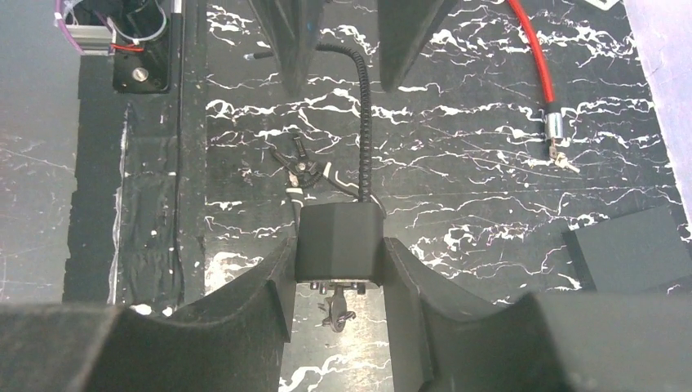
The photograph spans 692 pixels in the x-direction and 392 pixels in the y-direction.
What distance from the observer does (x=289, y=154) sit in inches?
18.69

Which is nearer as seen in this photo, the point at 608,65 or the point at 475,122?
the point at 475,122

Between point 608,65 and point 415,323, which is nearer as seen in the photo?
point 415,323

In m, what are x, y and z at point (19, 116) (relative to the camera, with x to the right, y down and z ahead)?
(-0.410, -0.104, 0.440)

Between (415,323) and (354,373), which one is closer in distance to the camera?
(415,323)

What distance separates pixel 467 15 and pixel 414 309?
61.1 cm

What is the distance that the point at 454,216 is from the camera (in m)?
0.49

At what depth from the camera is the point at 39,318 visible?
33mm

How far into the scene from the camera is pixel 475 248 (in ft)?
1.57

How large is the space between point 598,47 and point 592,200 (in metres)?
0.27

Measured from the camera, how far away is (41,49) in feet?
1.52

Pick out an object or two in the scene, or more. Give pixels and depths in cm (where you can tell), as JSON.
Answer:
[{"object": "key", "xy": [336, 309]}, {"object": "lock", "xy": [339, 235], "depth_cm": 13.4}]

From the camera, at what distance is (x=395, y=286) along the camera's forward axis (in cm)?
10.7

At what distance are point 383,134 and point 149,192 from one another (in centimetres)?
31.6

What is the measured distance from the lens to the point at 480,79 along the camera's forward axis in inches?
21.34

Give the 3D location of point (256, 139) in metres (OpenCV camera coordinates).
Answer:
(-0.121, -0.081, 0.474)

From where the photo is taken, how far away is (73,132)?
0.44m

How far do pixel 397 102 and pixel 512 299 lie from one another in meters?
0.31
